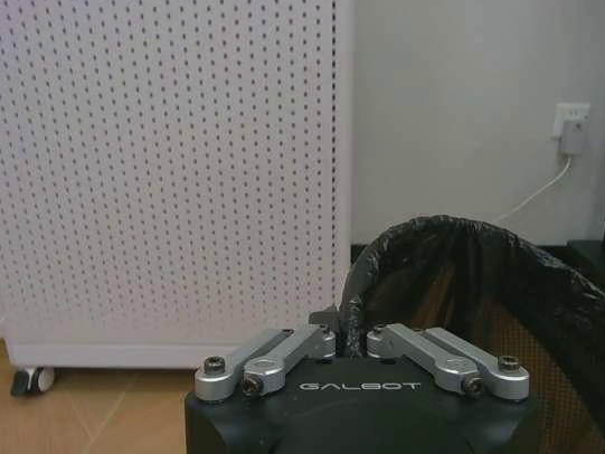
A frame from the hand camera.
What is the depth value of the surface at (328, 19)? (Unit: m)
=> Maybe 0.541 m.
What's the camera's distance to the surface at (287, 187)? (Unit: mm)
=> Looks like 615 mm.
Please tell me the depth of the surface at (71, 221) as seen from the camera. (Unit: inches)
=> It's about 25.8 in away.
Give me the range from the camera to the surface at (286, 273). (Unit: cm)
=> The surface at (286, 273) sits about 65.9 cm away.
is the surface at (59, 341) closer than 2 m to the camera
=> Yes
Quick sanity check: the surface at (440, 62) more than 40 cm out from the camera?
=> Yes
